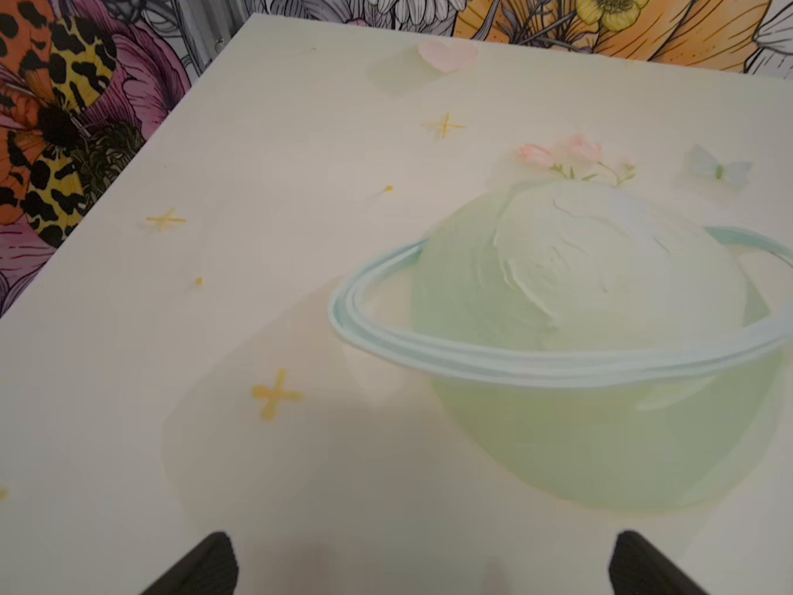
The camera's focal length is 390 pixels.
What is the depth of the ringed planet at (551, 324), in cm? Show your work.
Real size ≈ 21.8 cm
Endpoints: (379, 257), (777, 412)
Size in the image = √((777 − 379)² + (412 − 257)²) = 427 px
Depth = focal length × real size ÷ size in the image = 390 × 21.8 ÷ 427 = 19.9 cm
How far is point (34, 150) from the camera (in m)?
0.254
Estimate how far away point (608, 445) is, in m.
0.179
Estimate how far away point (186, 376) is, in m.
0.196
